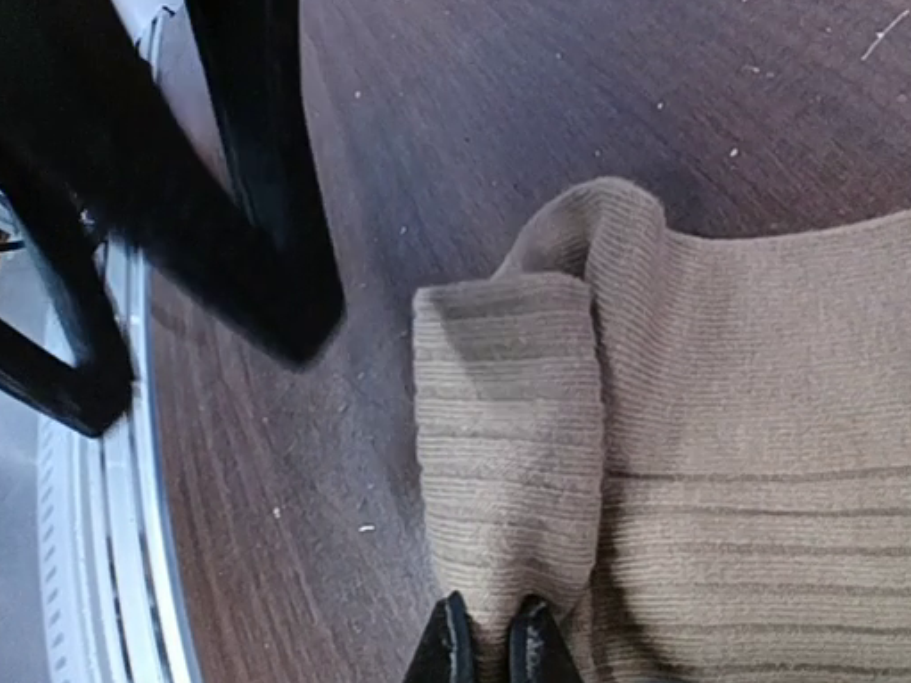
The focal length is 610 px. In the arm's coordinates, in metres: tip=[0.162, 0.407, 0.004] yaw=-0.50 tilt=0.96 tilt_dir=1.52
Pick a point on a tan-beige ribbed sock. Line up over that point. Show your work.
Tan-beige ribbed sock: at (758, 455)
Where the gripper would land: (514, 619)
Error right in the image: about 0.045 m
Error up in the image: about 0.024 m
Image right, in the arm's axes = (cos(yaw), sin(yaw)) = (cos(-0.50), sin(-0.50)) = (0.878, -0.479)
Image up, in the arm's axes = (-sin(yaw), cos(yaw)) = (0.479, 0.878)
Move = error right * image right + error up * image up = 0.045 * (0.878, -0.479) + 0.024 * (0.479, 0.878) = (0.051, 0.000) m
Goal = tip + move = (0.162, 0.407) + (0.051, 0.000) = (0.213, 0.407) m
Distance to move = sqrt(0.051^2 + 0.000^2) = 0.051 m
Lined up before moving (within 0.02 m)? 0.051 >= 0.02, so no
